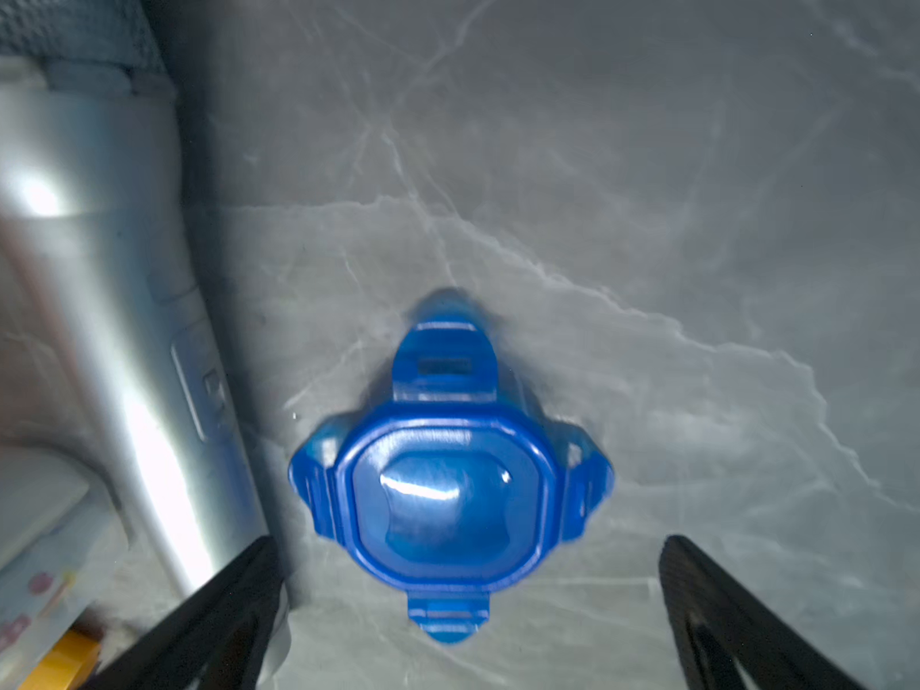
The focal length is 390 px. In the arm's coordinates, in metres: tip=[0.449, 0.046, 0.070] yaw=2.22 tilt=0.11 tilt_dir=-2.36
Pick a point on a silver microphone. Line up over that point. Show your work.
Silver microphone: pixel (54, 137)
Going straight down, the gripper lands at: (474, 450)
Gap right in the picture ≈ -0.083 m
Gap up in the picture ≈ 0.088 m
Picture right, in the arm's axes = (cos(yaw), sin(yaw)) = (cos(2.22), sin(2.22)) = (-0.605, 0.797)
Picture up, in the arm's axes = (-sin(yaw), cos(yaw)) = (-0.797, -0.605)
Move = gap right × picture right + gap up × picture up = -0.083 × (-0.605, 0.797) + 0.088 × (-0.797, -0.605) = (-0.020, -0.119) m
Goal = tip + move = (0.449, 0.046) + (-0.020, -0.119) = (0.429, -0.073) m
Distance to move = √((-0.020)² + (-0.119)²) = 0.121 m
Already lined up (within 0.02 m)? 0.121 ≥ 0.02, so no
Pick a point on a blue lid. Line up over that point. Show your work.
Blue lid: pixel (441, 487)
Going straight down, the gripper lands at: (474, 450)
Gap right in the picture ≈ -0.012 m
Gap up in the picture ≈ -0.016 m
Picture right, in the arm's axes = (cos(yaw), sin(yaw)) = (cos(2.22), sin(2.22)) = (-0.605, 0.797)
Picture up, in the arm's axes = (-sin(yaw), cos(yaw)) = (-0.797, -0.605)
Move = gap right × picture right + gap up × picture up = -0.012 × (-0.605, 0.797) + (-0.016) × (-0.797, -0.605) = (0.020, 0.000) m
Goal = tip + move = (0.449, 0.046) + (0.020, 0.000) = (0.469, 0.046) m
Distance to move = √(0.020² + 0.000²) = 0.02000 m
Already lined up (within 0.02 m)? 0.02000 ≥ 0.02, so no
